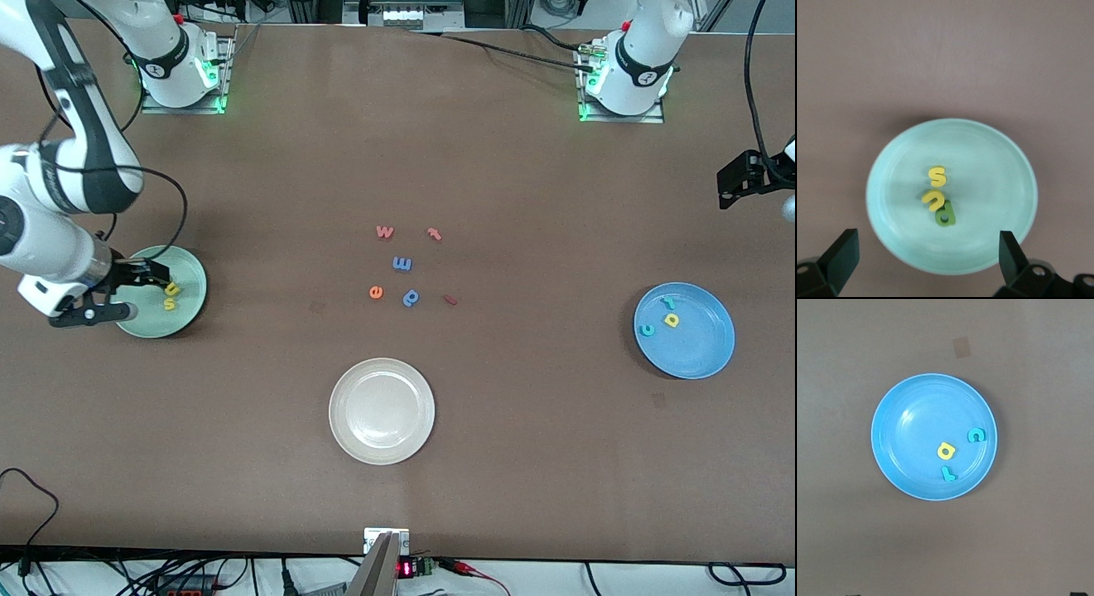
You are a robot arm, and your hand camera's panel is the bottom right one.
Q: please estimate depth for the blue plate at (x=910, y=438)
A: About 0.563 meters from the camera.
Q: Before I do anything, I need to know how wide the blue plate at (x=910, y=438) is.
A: Best guess: 0.197 meters.
